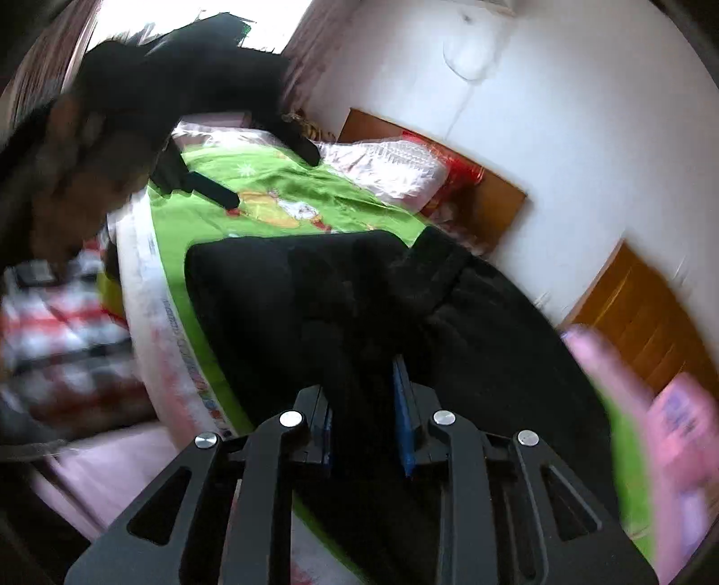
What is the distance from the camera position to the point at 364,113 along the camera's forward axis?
6.204 feet

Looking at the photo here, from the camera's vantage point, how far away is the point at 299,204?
41.4 cm

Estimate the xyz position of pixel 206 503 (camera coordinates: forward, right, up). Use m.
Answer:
(0.047, -0.038, -0.050)

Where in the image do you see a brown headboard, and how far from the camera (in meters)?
(489, 198), 1.498 meters

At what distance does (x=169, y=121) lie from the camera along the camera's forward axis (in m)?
0.103

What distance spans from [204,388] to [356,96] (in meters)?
2.536

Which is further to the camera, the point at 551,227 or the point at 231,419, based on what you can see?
the point at 551,227

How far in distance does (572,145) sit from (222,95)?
185.2 centimetres

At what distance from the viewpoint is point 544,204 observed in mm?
1320

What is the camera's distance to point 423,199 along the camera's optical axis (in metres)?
1.269

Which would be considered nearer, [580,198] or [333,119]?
[580,198]

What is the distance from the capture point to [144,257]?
23.5cm

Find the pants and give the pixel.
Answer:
(342, 287)

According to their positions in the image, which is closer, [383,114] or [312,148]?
[312,148]

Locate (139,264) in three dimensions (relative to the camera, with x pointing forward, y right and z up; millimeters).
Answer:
(227, -233, 37)

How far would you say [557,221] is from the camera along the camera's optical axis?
4.243ft

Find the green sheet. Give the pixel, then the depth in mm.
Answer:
[269, 189], 409 mm

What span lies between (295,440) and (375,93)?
8.121ft

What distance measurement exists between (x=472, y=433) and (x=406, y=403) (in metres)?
0.027

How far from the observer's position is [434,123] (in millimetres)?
1634
